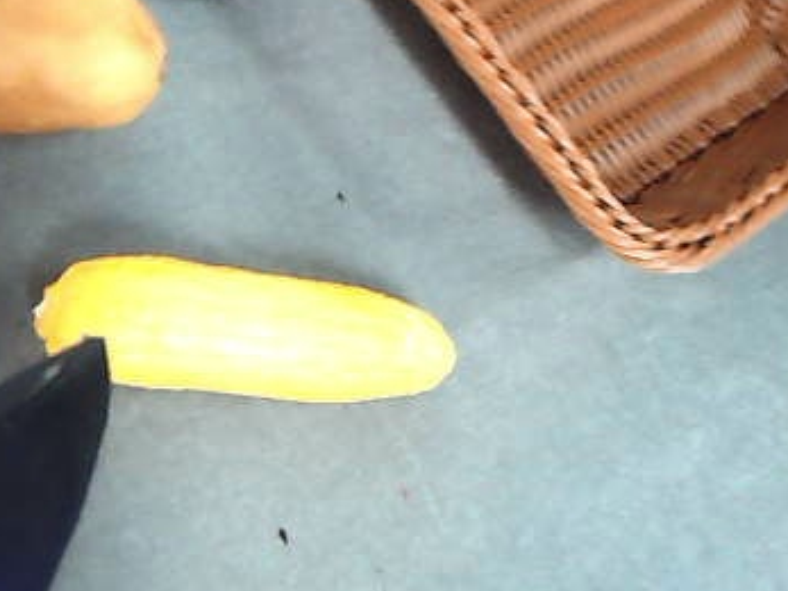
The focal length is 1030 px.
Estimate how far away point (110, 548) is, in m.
0.324
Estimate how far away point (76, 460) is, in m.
0.119
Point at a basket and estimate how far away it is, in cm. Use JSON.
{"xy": [677, 17], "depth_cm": 47.1}
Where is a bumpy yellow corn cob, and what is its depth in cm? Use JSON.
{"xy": [182, 323], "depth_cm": 31.8}
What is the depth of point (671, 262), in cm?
35.3
